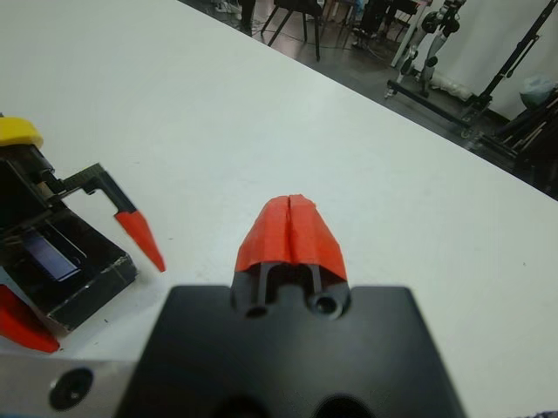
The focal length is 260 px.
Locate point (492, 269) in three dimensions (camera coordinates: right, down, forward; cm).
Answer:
(23.7, 5.1, 29.8)

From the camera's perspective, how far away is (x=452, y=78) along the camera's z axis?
2.716 m

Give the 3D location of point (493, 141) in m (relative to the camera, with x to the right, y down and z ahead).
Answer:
(1.657, -0.674, 2.074)

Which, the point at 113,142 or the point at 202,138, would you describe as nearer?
the point at 113,142

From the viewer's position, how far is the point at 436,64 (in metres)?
2.763

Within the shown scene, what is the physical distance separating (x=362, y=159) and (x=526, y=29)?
3071 millimetres

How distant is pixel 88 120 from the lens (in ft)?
0.996

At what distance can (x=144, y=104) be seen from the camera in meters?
0.348

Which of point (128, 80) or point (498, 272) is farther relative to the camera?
point (128, 80)

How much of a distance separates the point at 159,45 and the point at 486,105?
2.991m

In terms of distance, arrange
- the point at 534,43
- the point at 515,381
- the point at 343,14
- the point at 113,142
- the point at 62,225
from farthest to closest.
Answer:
1. the point at 343,14
2. the point at 534,43
3. the point at 113,142
4. the point at 515,381
5. the point at 62,225

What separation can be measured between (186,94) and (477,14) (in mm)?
3244

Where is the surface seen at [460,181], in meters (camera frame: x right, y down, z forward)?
(0.273, -0.069, 0.409)

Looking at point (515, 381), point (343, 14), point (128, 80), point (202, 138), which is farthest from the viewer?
point (343, 14)

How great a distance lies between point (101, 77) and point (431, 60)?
10.190ft

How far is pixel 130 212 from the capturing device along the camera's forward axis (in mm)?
171

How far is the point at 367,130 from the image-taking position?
0.445 metres

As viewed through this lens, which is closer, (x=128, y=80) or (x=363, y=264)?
(x=363, y=264)

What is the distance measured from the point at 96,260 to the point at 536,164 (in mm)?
2176

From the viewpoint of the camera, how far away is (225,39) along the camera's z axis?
561mm

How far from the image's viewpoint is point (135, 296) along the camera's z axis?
0.636 ft

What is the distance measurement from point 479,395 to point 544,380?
0.080 meters

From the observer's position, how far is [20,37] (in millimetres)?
395
